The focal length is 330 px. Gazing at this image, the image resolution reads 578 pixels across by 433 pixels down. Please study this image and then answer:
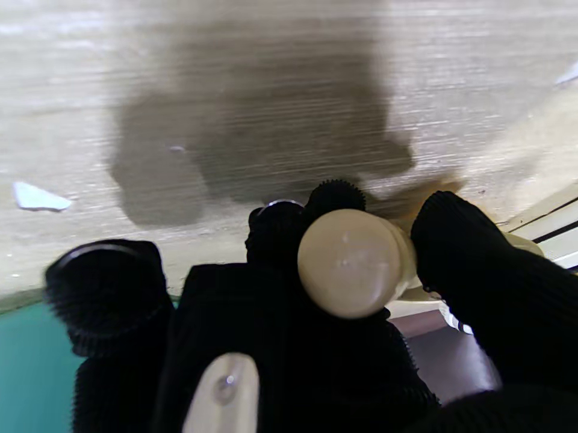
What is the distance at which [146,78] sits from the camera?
58mm

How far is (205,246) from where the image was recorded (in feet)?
0.433

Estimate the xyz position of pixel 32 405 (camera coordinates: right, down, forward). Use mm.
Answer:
(-100, 73, 125)

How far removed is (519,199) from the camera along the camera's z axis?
15.2 cm

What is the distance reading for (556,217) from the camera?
180 mm

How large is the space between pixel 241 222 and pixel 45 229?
0.060 metres

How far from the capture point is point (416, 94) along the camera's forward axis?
0.076m

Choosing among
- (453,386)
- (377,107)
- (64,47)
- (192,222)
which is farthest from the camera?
(453,386)

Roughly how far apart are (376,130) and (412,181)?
0.038 meters

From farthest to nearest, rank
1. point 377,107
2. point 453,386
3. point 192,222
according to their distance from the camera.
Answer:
point 453,386
point 192,222
point 377,107

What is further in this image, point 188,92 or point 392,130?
point 392,130

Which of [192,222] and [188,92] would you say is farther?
[192,222]

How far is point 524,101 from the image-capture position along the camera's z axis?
0.087m

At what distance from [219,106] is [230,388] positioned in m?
0.052

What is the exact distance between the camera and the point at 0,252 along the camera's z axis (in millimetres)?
104

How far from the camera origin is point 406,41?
6.2cm

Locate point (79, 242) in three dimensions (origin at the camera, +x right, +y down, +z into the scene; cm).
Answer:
(-7.0, 0.9, 10.8)

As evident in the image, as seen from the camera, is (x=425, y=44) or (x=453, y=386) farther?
(x=453, y=386)

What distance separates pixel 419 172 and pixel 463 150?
1.4cm

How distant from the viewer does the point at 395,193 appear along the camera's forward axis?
12.2 cm

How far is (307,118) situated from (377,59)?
1.9cm

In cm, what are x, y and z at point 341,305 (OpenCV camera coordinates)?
(1.1, 1.9, 7.0)

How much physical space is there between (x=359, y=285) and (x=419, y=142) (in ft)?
0.159
